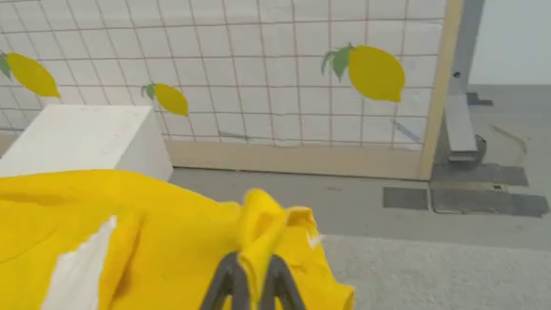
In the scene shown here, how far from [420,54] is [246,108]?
278mm

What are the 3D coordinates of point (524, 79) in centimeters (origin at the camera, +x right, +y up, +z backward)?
(43.3, 12.8, -88.0)

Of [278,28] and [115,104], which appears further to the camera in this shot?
[115,104]

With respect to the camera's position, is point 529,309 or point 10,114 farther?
point 10,114

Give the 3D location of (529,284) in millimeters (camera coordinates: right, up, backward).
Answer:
(134, -69, -253)

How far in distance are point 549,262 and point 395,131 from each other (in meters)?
0.53

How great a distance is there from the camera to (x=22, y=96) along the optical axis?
0.88 metres

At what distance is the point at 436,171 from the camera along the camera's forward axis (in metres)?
0.85

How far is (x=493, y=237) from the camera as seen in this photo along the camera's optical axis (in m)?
0.73

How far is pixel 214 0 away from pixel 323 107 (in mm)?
233

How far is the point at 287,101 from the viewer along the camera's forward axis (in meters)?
0.78

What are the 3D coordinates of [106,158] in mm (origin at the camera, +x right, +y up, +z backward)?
(-264, -6, -729)

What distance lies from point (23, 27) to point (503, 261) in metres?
0.80

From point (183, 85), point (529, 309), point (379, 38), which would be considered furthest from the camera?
point (183, 85)

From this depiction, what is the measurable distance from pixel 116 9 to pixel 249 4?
8.18 inches

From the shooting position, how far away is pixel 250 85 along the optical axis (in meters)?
0.78

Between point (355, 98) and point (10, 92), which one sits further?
point (10, 92)

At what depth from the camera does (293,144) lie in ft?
2.75

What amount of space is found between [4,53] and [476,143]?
0.82 metres

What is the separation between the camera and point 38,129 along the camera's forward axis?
0.83 meters

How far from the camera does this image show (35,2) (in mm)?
745

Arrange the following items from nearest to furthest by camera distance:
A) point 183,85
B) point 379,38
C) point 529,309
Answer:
point 529,309 < point 379,38 < point 183,85

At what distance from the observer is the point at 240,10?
2.303 ft
